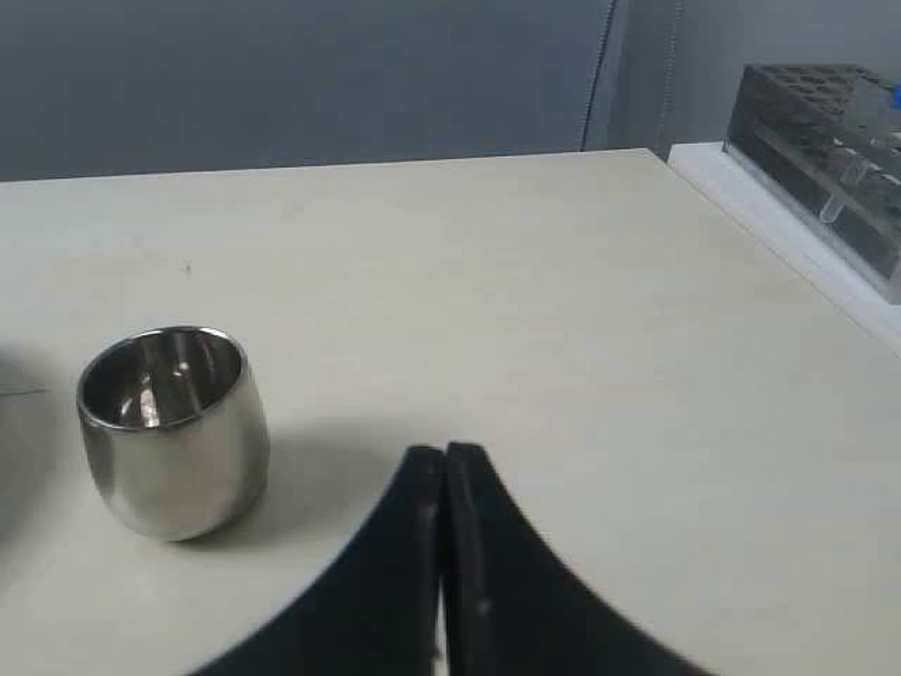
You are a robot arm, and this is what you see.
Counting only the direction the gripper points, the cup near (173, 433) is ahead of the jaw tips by 13.7 centimetres.
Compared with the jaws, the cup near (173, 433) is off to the left.
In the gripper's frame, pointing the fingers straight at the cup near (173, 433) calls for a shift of 10.4 centimetres to the left and 6.8 centimetres down.
